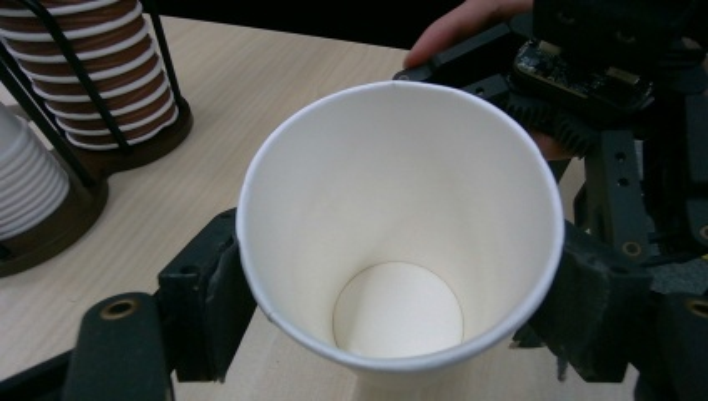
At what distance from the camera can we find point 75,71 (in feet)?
0.741

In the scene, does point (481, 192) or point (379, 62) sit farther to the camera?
point (379, 62)

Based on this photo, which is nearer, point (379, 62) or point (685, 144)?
point (685, 144)

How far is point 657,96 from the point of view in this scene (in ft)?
0.427

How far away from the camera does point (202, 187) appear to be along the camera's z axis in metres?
0.272

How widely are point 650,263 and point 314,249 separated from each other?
0.109 m

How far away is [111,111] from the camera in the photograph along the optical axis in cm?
25.7

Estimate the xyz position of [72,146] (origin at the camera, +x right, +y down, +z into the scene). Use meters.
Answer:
(-0.220, -0.043, 0.281)

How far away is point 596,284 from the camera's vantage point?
0.063 meters

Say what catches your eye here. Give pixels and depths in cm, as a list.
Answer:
- cup (393, 218): 12.2 cm

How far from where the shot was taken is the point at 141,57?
0.257m

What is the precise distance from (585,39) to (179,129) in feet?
0.941

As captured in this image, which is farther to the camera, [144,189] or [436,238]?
[144,189]

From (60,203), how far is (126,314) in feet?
0.788

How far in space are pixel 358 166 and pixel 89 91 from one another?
9.09 inches

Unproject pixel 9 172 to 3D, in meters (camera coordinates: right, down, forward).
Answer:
(-0.200, -0.016, 0.208)

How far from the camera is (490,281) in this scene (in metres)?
0.096

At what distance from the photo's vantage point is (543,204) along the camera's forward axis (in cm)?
7.1
